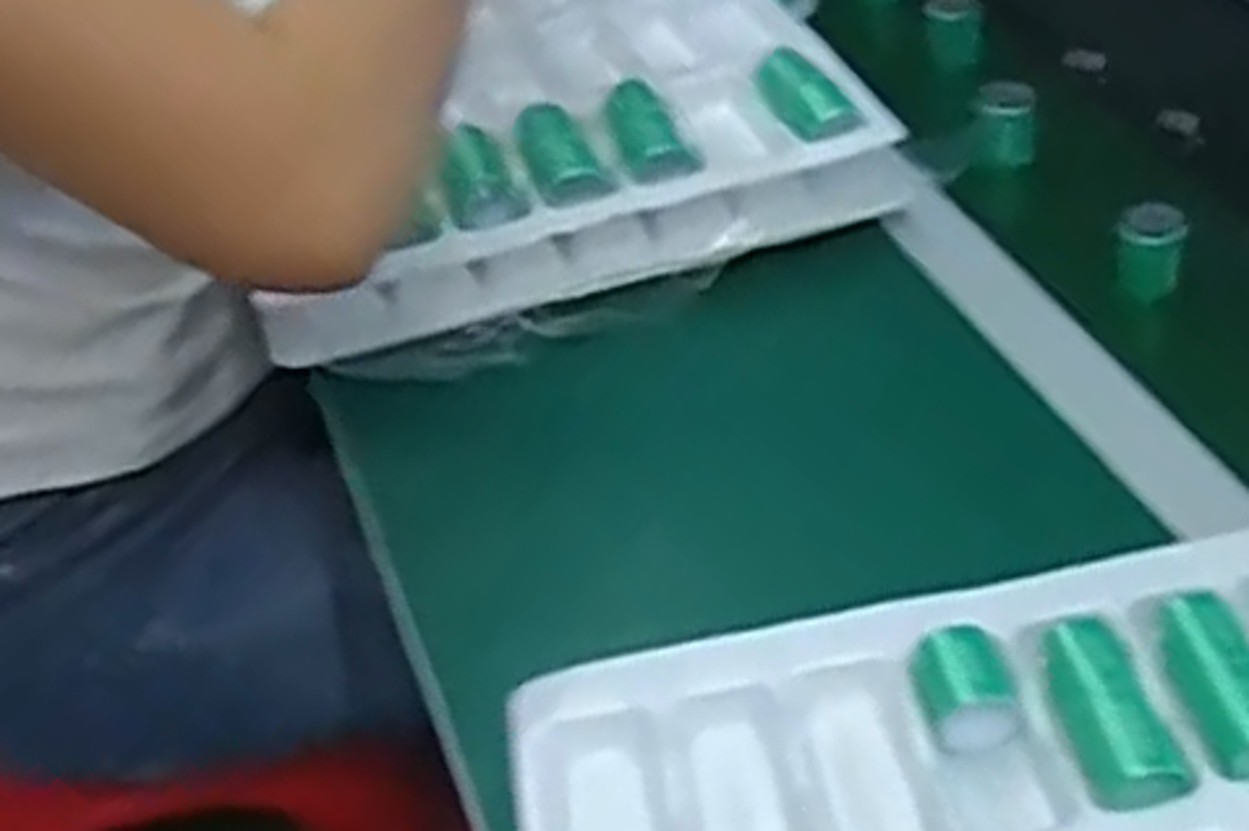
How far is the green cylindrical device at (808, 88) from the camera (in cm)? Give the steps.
Edges: (766, 55), (848, 131)
True size ≈ 5.7 cm
Size in the image = √((848 - 766)² + (131 - 55)²) = 112 px
Focal length ≈ 1600 px
Depth = focal length · true size / size in the image = 1600 · 5.7 / 112 = 81.4 cm
